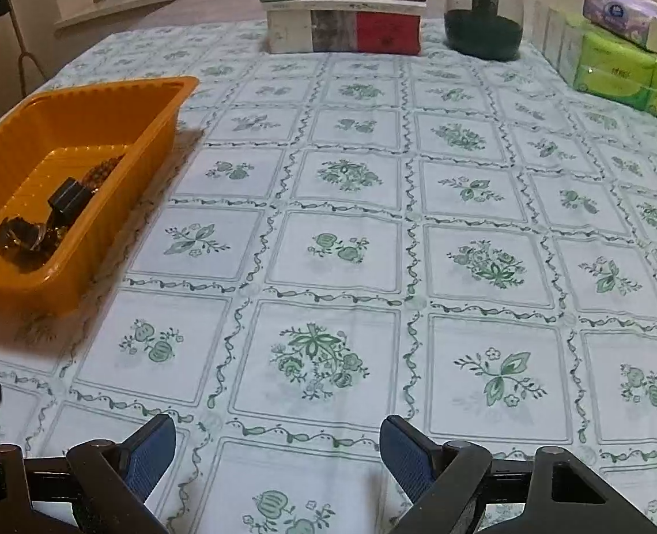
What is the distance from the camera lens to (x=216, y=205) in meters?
0.323

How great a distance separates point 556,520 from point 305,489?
145mm

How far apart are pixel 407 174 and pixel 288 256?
13.5 cm

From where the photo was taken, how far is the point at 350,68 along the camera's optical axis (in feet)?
1.710

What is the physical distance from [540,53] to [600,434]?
2.254 feet

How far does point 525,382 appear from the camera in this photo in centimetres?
21.3

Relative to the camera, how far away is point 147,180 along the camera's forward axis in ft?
1.110

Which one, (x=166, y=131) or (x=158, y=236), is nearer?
(x=158, y=236)

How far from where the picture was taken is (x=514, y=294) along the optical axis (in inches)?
10.08

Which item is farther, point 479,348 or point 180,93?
point 180,93

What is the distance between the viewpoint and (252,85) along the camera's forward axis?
48.8 cm

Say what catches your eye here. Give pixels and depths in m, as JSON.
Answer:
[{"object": "table", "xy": [480, 191], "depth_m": 0.335}]

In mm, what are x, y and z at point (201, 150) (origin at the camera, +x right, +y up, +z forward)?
(-115, 111, 381)

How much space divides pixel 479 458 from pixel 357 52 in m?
0.617

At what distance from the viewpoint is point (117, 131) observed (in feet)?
1.278

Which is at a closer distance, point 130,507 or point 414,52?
point 130,507

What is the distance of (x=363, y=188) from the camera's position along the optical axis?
334 mm

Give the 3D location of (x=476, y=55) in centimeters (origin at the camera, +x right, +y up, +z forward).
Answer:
(23.1, 32.6, 57.4)
